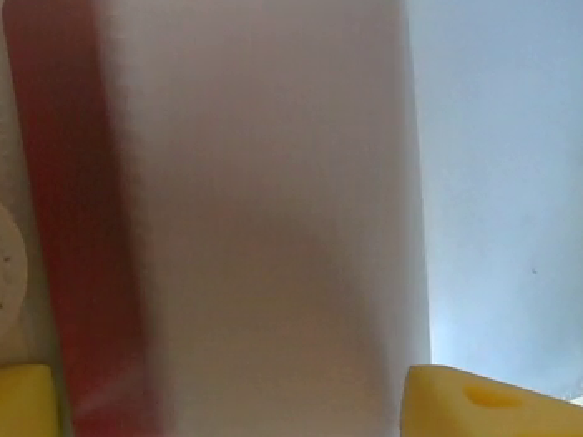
**Question:** Is the spot at pixel (504, 279) less than 0.3 metres out from the lens? Reply YES or NO.
**Answer:** YES

**Question:** Need depth of the spot at pixel (208, 5) from the camera. (Unit: meters) Just the number.
**Answer:** 0.08

**Question:** does the spot at pixel (62, 158) sit closer to the lens than the spot at pixel (414, 44) does
Reply YES or NO.
**Answer:** YES

**Question:** Less than 0.17 metres from the camera: is that where the spot at pixel (261, 203) is? Reply YES or NO.
**Answer:** YES

**Question:** Estimate how far the spot at pixel (414, 44) lies from the spot at pixel (62, 158) in the physical scene. (Unit: meters) Just the number.
**Answer:** 0.06

**Question:** Guess how far the spot at pixel (447, 122) is from the lens. (Unit: meters) Just the number.
**Answer:** 0.11

**Question:** Is the spot at pixel (404, 299) at less than 0.05 metres from the camera? Reply YES or NO.
**Answer:** NO

